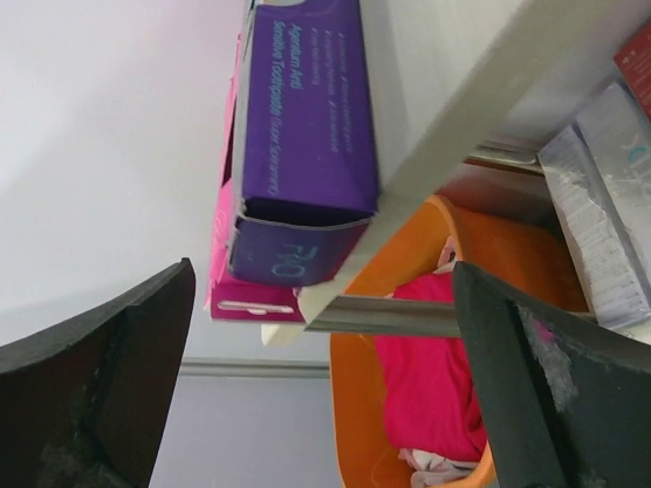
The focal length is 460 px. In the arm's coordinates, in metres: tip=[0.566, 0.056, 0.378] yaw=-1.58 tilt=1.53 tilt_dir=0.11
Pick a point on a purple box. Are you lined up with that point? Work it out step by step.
Purple box: at (303, 143)
Spot straight below the gripper: (323, 272)
Gap right in the picture ~ 0.032 m (measured in the arm's xy plane; from this camera angle, the point appears left of the landing spot)
Gap up in the picture ~ 0.024 m
Picture right, in the arm's axes = (cos(yaw), sin(yaw)) = (cos(-1.58), sin(-1.58)) = (-0.009, -1.000)
Picture up, in the arm's axes = (-sin(yaw), cos(yaw)) = (1.000, -0.009)
Move = gap right * picture right + gap up * picture up = 0.032 * (-0.009, -1.000) + 0.024 * (1.000, -0.009) = (0.024, -0.032) m
Target = tip + move = (0.566, 0.056) + (0.024, -0.032) = (0.590, 0.024) m
Length of the move = sqrt(0.024**2 + (-0.032)**2) = 0.040 m
Lined up (within 0.02 m)? 0.040 >= 0.02, so no
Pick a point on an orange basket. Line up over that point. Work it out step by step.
Orange basket: at (520, 253)
Spot straight below the gripper: (323, 272)
Gap right in the picture ~ -0.190 m (measured in the arm's xy plane; from this camera angle, the point appears right of the landing spot)
Gap up in the picture ~ 0.142 m
Picture right, in the arm's axes = (cos(yaw), sin(yaw)) = (cos(-1.58), sin(-1.58)) = (-0.009, -1.000)
Picture up, in the arm's axes = (-sin(yaw), cos(yaw)) = (1.000, -0.009)
Move = gap right * picture right + gap up * picture up = -0.190 * (-0.009, -1.000) + 0.142 * (1.000, -0.009) = (0.144, 0.189) m
Target = tip + move = (0.566, 0.056) + (0.144, 0.189) = (0.710, 0.245) m
Length of the move = sqrt(0.144**2 + 0.189**2) = 0.238 m
Already lined up (within 0.02 m)? 0.238 >= 0.02, so no
